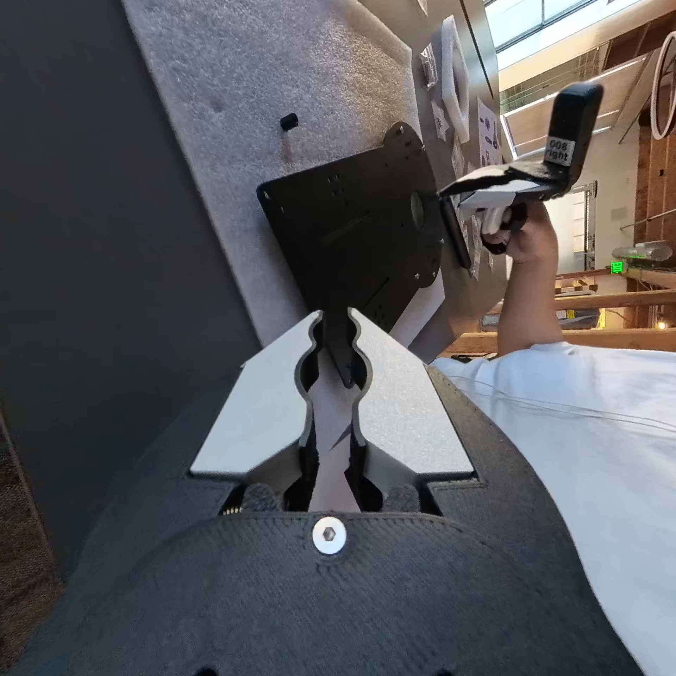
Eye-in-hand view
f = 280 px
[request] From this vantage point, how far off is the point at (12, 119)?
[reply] 0.079 metres.
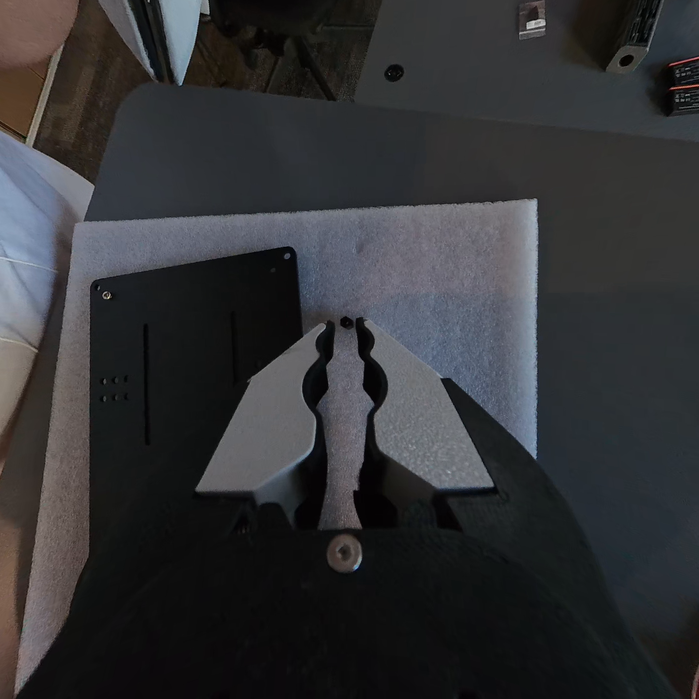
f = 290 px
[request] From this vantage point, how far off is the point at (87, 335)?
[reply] 0.186 metres.
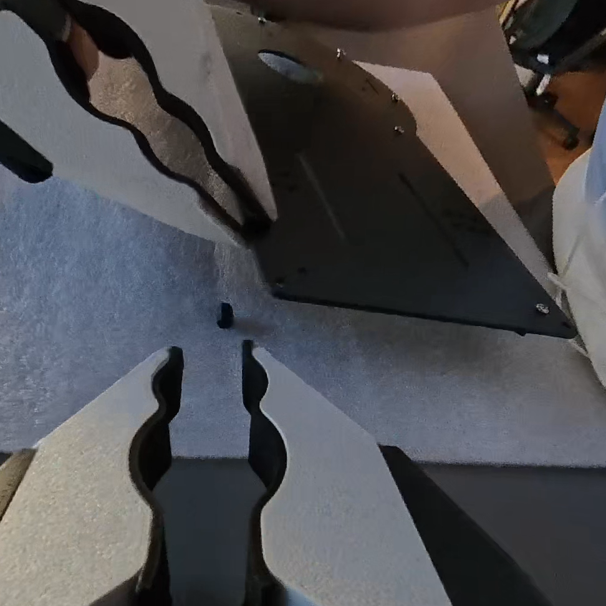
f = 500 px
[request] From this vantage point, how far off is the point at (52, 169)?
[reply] 0.148 metres.
